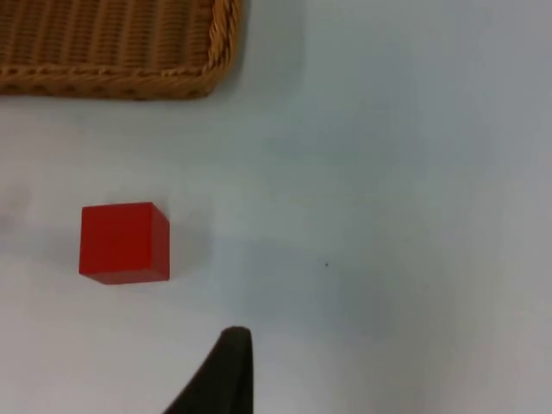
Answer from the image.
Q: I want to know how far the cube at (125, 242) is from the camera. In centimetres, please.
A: ~36.0 centimetres
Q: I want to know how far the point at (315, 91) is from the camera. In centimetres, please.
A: ~44.7 centimetres
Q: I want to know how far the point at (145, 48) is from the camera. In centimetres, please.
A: ~46.2 centimetres
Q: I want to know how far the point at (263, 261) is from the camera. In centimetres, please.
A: ~40.2 centimetres
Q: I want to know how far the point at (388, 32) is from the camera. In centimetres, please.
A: ~46.2 centimetres
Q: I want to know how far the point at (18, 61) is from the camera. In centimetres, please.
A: ~46.1 centimetres
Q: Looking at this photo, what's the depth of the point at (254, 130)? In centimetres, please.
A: ~43.8 centimetres
